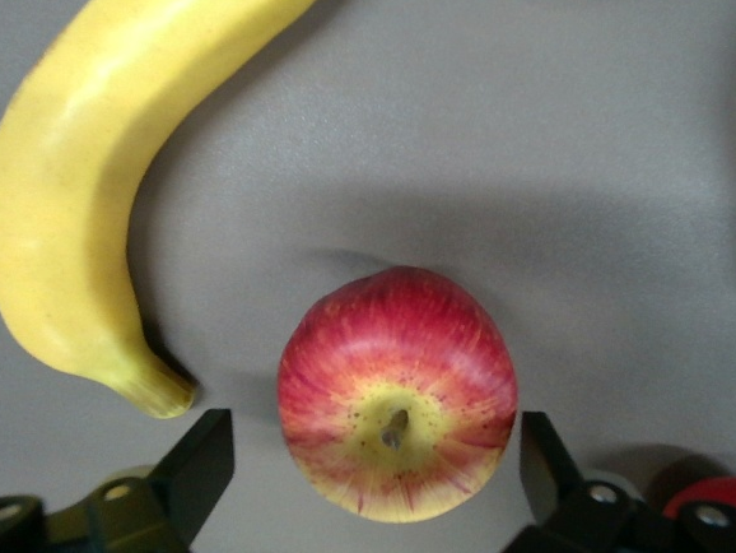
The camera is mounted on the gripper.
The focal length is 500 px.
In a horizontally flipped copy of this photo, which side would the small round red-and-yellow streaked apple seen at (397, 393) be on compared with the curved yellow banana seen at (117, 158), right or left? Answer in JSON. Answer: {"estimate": "left"}
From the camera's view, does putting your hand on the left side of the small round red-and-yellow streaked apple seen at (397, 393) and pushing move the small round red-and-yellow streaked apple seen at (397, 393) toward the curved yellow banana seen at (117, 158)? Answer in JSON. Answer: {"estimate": "no"}
